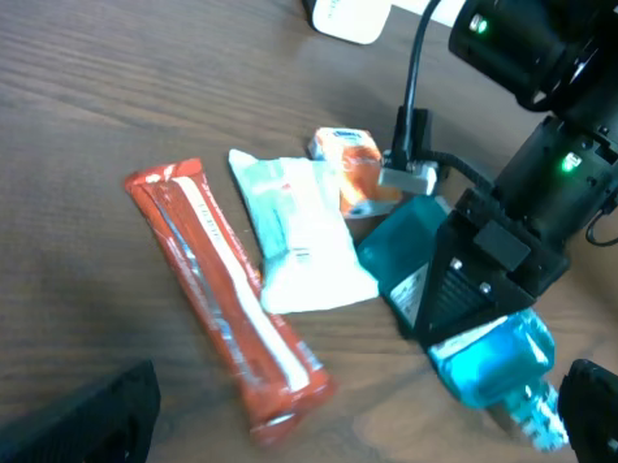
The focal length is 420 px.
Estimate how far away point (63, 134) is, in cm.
26.2
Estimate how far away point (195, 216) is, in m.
0.255
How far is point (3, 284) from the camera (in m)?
0.203
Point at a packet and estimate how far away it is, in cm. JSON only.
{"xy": [285, 385], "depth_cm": 22.6}
